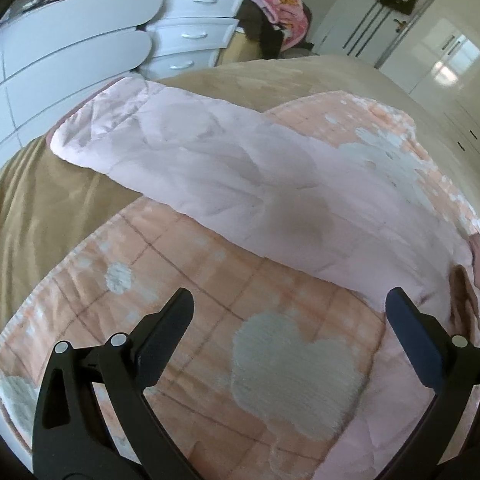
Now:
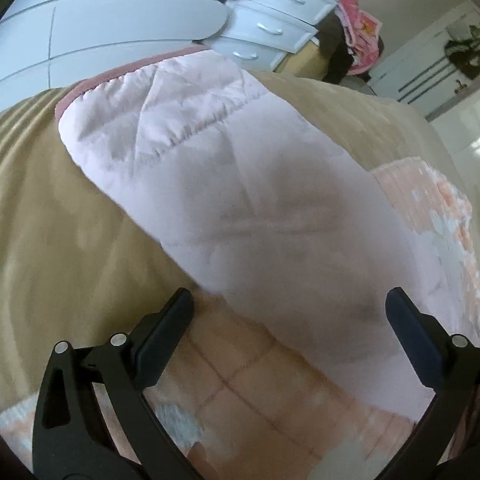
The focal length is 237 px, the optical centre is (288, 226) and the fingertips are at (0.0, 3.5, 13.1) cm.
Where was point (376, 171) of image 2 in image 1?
[274, 109]
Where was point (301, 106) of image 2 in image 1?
[201, 87]
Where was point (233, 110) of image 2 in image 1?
[141, 105]
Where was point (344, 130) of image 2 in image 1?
[244, 91]
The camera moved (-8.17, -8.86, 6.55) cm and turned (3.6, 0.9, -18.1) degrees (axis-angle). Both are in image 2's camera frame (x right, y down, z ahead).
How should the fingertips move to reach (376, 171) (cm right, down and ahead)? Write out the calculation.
In image 1: (274, 109)
Lens distortion: significant, but it mostly cancels in the depth
With the camera's turn undone = (274, 109) rotated by (-3.6, -0.9, 18.1) degrees = (304, 128)
Parallax in x = 304 - 376 = -72 px
Pixels from centre = 304 - 288 = 16 px
Depth = (focal length × move right - pixels from centre × move ahead) / parallax = (237 × (-8.17) - 16 × 6.55) / (-72) = (-1936.29 - 104.8) / (-72) = -2041.09 / (-72) = 28.3 cm
Right of the camera ≈ 11.3 cm
Down from the camera ≈ -7.1 cm
Offset = (right, down, depth) - fingertips = (11.3, -7.1, 28.3) - (0.0, 3.5, 13.1) = (11.3, -10.6, 15.2) cm
Is that point where the fingertips would close? no
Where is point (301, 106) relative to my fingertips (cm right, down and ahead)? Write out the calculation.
In image 1: (201, 87)
Lens distortion: too large to triangulate
Estimated depth ≈ 25.2 cm
Right of the camera ≈ 1.5 cm
Down from the camera ≈ -14.1 cm
Offset = (right, down, depth) - fingertips = (1.5, -14.1, 25.2) - (0.0, 3.5, 13.1) = (1.5, -17.6, 12.1) cm
Is that point where the fingertips would close? no
